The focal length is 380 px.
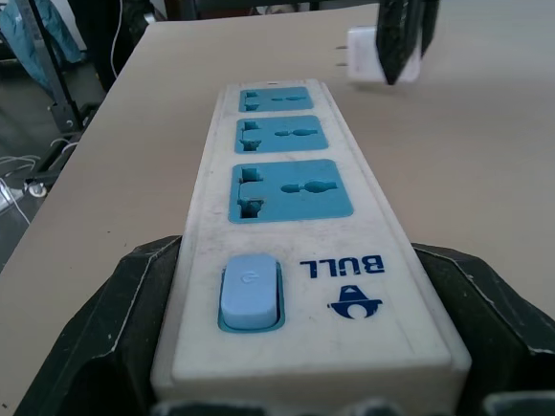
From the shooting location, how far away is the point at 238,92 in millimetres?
187

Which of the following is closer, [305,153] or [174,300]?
[174,300]

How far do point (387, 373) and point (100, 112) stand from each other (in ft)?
0.965

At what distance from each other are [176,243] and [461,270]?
0.063m

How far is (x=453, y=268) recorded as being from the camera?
0.075 m

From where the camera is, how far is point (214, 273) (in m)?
0.081

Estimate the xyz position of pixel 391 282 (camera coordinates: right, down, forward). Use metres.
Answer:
(0.023, 0.015, 0.076)

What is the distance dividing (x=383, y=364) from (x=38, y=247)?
15.6cm

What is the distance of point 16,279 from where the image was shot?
14.3cm

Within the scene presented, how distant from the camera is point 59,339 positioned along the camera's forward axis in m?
0.058

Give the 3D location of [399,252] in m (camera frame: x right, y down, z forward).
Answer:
(0.027, 0.010, 0.084)

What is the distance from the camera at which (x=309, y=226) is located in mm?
94

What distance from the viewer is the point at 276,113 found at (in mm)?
162

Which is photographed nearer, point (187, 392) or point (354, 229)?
point (187, 392)

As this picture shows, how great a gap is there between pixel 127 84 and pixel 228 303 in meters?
0.326

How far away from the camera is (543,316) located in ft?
0.203

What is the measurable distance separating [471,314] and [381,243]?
0.98 inches

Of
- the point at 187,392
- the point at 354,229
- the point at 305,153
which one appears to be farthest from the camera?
the point at 305,153

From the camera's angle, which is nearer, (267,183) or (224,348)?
(224,348)

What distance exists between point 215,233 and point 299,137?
0.211ft

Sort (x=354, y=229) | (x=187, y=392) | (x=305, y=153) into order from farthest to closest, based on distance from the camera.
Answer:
(x=305, y=153) > (x=354, y=229) > (x=187, y=392)

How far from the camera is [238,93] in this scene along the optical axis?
186 mm

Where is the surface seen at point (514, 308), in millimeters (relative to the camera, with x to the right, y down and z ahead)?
(39, 17, 63)
